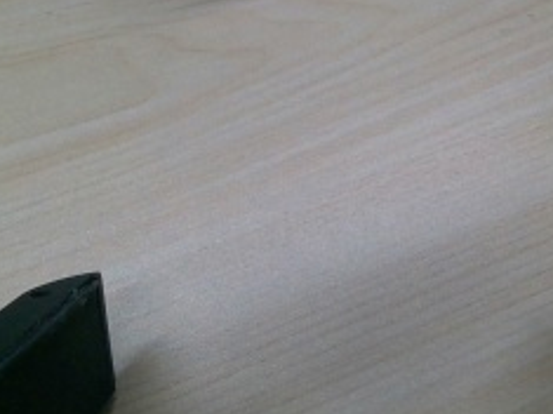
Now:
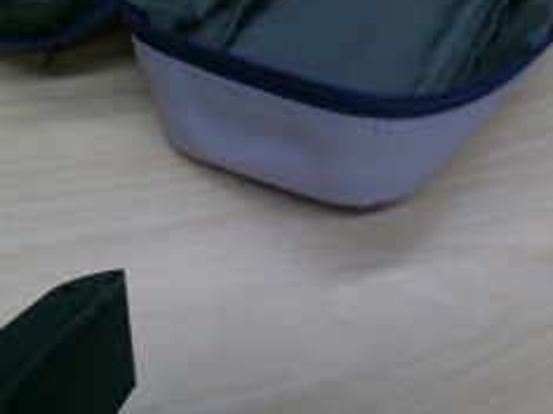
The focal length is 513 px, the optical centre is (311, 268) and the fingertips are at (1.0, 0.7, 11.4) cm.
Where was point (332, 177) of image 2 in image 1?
out of view
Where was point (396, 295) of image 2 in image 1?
[251, 18]
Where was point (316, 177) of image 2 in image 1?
out of view
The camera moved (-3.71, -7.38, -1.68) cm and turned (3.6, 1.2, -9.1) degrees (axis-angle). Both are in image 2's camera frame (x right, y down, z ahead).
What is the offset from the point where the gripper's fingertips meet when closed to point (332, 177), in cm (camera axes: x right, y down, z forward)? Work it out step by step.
In image 1: out of view, so can't triangulate
Depth by eye ≈ 15.5 cm
Right of the camera = (x − centre x) × depth / focal length = (332 − 311) × 15.5 / 513 = 0.6 cm
Down from the camera = (y − centre y) × depth / focal length = (177 − 268) × 15.5 / 513 = -2.7 cm
From the fingertips = (right, down, depth) − fingertips = (0.6, -2.7, 15.5) − (1.0, 0.7, 11.4) = (-0.4, -3.4, 4.1) cm
Would closing now pinch that exact spot? no
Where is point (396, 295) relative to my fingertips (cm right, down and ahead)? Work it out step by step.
In image 1: (251, 18)
Lens distortion: small
Corrected for the turn = (251, 18) rotated by (-3.6, -1.2, 9.1) degrees = (279, 49)
Parallax in y = 49 − 295 = -246 px
Pixels from centre = 49 − 268 = -219 px
Depth = (focal length × move down − pixels from centre × move ahead) / parallax = (513 × (-7.38) − (-219) × (-1.68)) / (-246) = (-3785.94 − 367.92) / (-246) = -4153.86 / (-246) = 16.9 cm
Right of the camera = (x − centre x) × depth / focal length = (396 − 311) × 16.9 / 513 = 2.8 cm
Down from the camera = (y − centre y) × depth / focal length = (295 − 268) × 16.9 / 513 = 0.9 cm
From the fingertips = (right, down, depth) − fingertips = (2.8, 0.9, 16.9) − (1.0, 0.7, 11.4) = (1.8, 0.2, 5.5) cm
Would closing now pinch that exact spot? no
